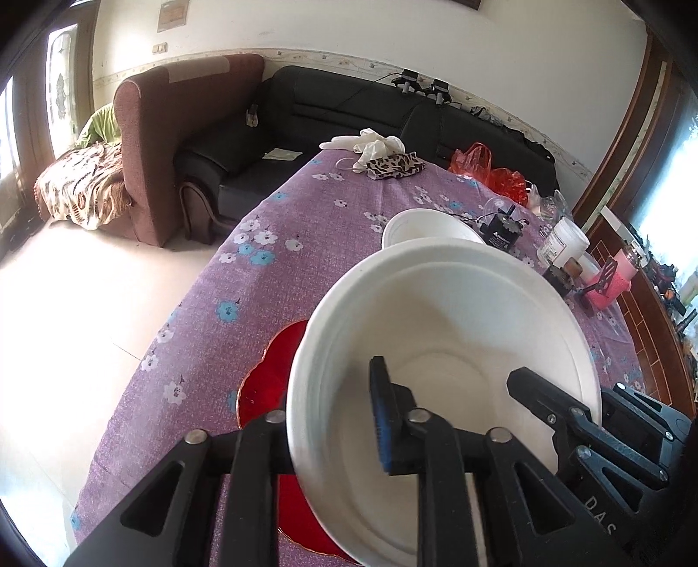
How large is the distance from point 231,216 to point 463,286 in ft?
3.931

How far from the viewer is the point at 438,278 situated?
0.131 meters

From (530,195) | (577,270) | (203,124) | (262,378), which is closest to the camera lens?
(262,378)

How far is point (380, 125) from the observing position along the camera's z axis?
3.936 feet

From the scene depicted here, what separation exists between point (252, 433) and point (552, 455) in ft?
0.496

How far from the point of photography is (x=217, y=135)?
1.020m

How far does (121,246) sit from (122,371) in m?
0.790

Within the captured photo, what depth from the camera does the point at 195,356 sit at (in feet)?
0.648

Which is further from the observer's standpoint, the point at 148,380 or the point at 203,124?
the point at 203,124

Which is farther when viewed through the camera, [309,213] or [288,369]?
[309,213]

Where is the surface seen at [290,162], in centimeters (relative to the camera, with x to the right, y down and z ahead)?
(-28.6, -66.0, 120.4)

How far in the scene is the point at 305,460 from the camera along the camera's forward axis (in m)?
0.068

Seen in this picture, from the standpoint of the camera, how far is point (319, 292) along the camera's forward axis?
277 mm

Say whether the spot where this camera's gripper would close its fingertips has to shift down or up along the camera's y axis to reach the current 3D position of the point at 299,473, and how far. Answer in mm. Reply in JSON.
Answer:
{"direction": "down", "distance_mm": 18}

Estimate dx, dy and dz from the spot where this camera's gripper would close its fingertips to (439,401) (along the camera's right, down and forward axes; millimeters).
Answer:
(53, 28, 11)

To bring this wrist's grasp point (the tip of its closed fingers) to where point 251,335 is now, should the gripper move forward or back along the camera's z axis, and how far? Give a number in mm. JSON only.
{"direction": "forward", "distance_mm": 95}

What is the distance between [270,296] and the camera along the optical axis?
254mm

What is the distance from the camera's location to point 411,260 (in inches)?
4.92

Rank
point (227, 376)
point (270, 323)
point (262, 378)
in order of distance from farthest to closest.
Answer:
point (270, 323) > point (227, 376) > point (262, 378)

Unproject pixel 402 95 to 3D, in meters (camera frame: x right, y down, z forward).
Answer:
(0.291, -1.063, 1.127)

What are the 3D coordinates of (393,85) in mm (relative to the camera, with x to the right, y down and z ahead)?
(258, -1191, 1172)

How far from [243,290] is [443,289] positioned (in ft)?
0.627

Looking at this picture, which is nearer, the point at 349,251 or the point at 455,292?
the point at 455,292

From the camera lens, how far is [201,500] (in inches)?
1.79

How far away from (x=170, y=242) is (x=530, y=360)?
157.3cm

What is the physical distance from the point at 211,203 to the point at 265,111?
0.634 meters

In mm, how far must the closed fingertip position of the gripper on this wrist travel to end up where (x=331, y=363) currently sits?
34
